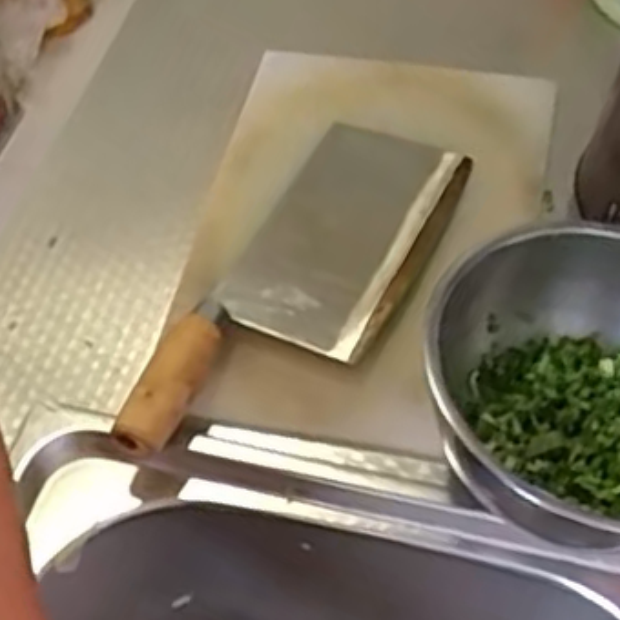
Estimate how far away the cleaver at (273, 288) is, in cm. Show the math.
Edge pixels: (406, 137), (156, 450)
Real span ≈ 22.0 cm
Apparent span = √((406 − 156)² + (450 − 137)²) = 401 px
Focal length ≈ 1060 px
Distance from the camera = focal length × real span ÷ apparent span = 1060 × 22.0 ÷ 401 = 58.2 cm
